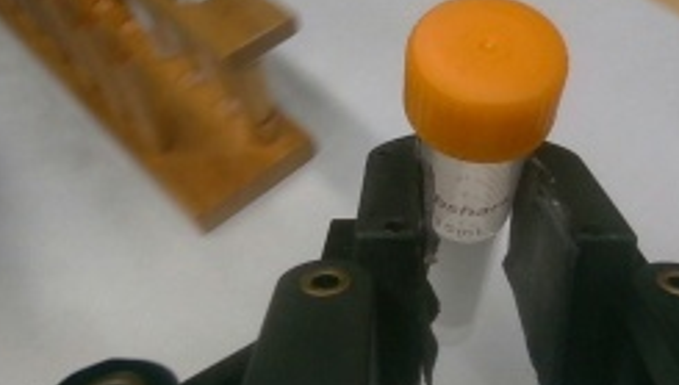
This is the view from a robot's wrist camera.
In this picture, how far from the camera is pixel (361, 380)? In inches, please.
2.2 inches

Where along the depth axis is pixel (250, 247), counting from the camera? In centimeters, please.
27.7 centimeters

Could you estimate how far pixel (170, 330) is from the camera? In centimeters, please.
25.6 centimeters

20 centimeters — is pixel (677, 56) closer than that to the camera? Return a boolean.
False

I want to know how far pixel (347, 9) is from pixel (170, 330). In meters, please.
0.221 meters

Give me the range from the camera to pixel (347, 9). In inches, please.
14.8 inches

